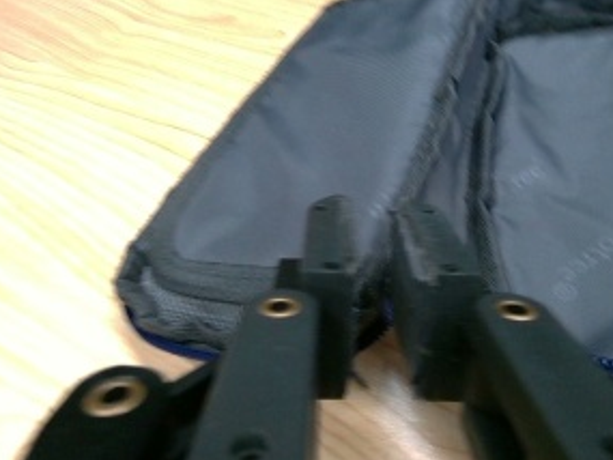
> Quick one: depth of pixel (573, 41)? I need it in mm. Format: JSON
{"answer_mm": 226}
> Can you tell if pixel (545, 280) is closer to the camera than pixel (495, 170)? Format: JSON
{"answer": true}
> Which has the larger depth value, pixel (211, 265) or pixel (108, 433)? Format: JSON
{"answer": "pixel (211, 265)"}
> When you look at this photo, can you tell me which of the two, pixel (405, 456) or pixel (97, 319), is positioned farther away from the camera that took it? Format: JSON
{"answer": "pixel (97, 319)"}
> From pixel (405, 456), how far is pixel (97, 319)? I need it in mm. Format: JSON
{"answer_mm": 108}
